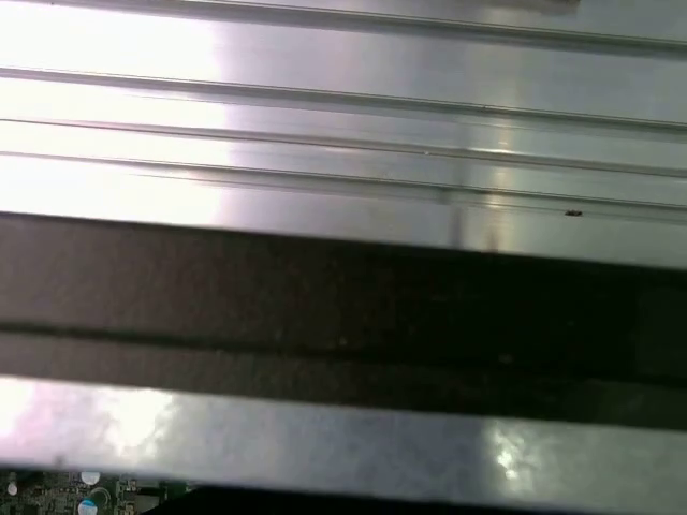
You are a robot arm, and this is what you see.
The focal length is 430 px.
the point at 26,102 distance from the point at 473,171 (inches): 9
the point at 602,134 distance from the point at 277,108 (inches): 6
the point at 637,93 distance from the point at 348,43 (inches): 6
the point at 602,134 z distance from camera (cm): 21
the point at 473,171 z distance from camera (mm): 208
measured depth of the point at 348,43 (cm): 20
